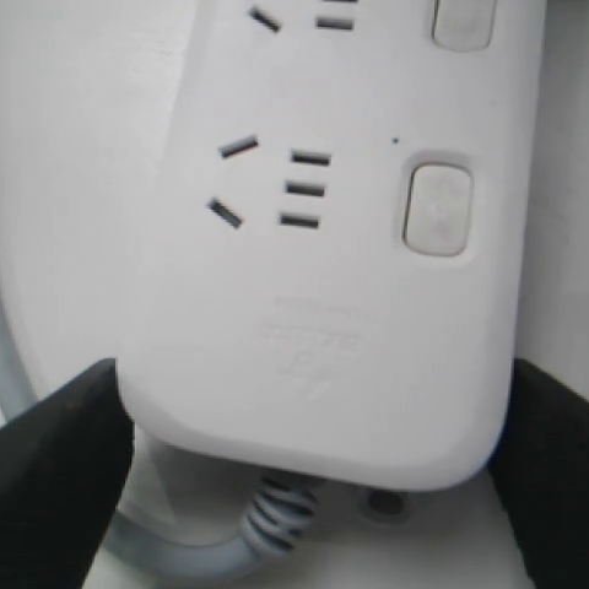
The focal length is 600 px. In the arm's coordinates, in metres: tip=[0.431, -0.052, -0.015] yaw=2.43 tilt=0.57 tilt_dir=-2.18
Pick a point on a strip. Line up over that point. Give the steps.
Strip: pixel (325, 319)
Going straight down, the gripper lands at: (317, 428)
Error right in the image ≈ 0.003 m
Error up in the image ≈ 0.018 m
Image right, in the arm's axes = (cos(yaw), sin(yaw)) = (cos(2.43), sin(2.43)) = (-0.757, 0.653)
Image up, in the arm's axes = (-sin(yaw), cos(yaw)) = (-0.653, -0.757)
Move = error right · image right + error up · image up = 0.003 · (-0.757, 0.653) + 0.018 · (-0.653, -0.757) = (-0.014, -0.012) m
New position = tip + move = (0.431, -0.052) + (-0.014, -0.012) = (0.417, -0.064) m
Distance to move = √((-0.014)² + (-0.012)²) = 0.018 m
Lined up to begin with (within 0.02 m)? 0.018 < 0.02, so yes
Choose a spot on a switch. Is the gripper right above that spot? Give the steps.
Switch: pixel (437, 207)
Going straight down, the gripper lands at: (317, 428)
Error right in the image ≈ 0.021 m
Error up in the image ≈ 0.037 m
Image right, in the arm's axes = (cos(yaw), sin(yaw)) = (cos(2.43), sin(2.43)) = (-0.757, 0.653)
Image up, in the arm's axes = (-sin(yaw), cos(yaw)) = (-0.653, -0.757)
Move = error right · image right + error up · image up = 0.021 · (-0.757, 0.653) + 0.037 · (-0.653, -0.757) = (-0.040, -0.014) m
New position = tip + move = (0.431, -0.052) + (-0.040, -0.014) = (0.391, -0.066) m
Distance to move = √((-0.040)² + (-0.014)²) = 0.042 m
Lined up (within 0.02 m)? 0.042 ≥ 0.02, so no
